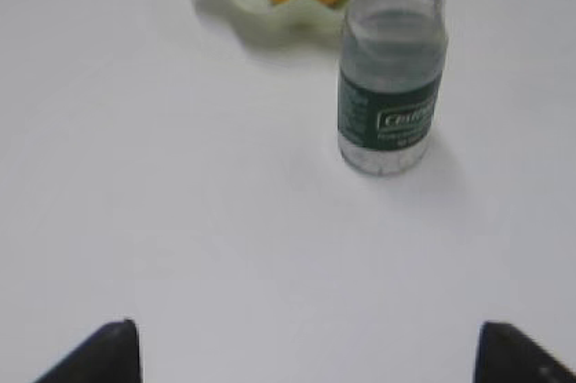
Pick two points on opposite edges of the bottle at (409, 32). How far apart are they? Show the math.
Real span: about 5.5 cm
Opposite edges: (344, 26), (447, 36)
Apparent span = sqrt((447 - 344)^2 + (36 - 26)^2) = 103 px
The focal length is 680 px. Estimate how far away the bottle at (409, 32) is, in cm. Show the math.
Distance from the camera = focal length * real span / apparent span = 680 * 5.5 / 103 = 36.3 cm
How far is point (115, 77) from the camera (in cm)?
49.2
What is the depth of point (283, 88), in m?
0.48
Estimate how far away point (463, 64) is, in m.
0.49
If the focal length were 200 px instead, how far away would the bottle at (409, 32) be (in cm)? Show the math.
Distance from the camera = focal length * real span / apparent span = 200 * 5.5 / 103 = 10.7 cm
